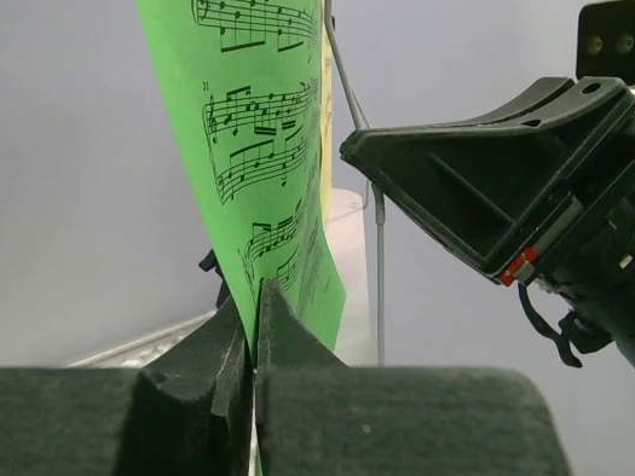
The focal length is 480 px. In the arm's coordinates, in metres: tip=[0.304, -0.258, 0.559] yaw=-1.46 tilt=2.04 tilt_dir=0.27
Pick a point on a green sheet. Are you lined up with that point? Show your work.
Green sheet: pixel (227, 3)
Where the gripper would land, going straight down: (260, 289)
Error right in the image ≈ -0.032 m
Error up in the image ≈ 0.008 m
Image right, in the arm's axes = (cos(yaw), sin(yaw)) = (cos(-1.46), sin(-1.46)) = (0.111, -0.994)
Image up, in the arm's axes = (-sin(yaw), cos(yaw)) = (0.994, 0.111)
Move = error right · image right + error up · image up = -0.032 · (0.111, -0.994) + 0.008 · (0.994, 0.111) = (0.004, 0.033) m
New position = tip + move = (0.304, -0.258) + (0.004, 0.033) = (0.308, -0.225) m
Length of the move = √(0.004² + 0.033²) = 0.033 m
Lined up (within 0.02 m)? 0.033 ≥ 0.02, so no
